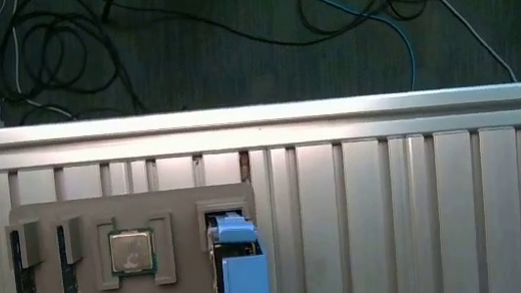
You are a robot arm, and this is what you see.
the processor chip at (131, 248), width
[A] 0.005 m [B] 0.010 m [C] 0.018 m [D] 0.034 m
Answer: D
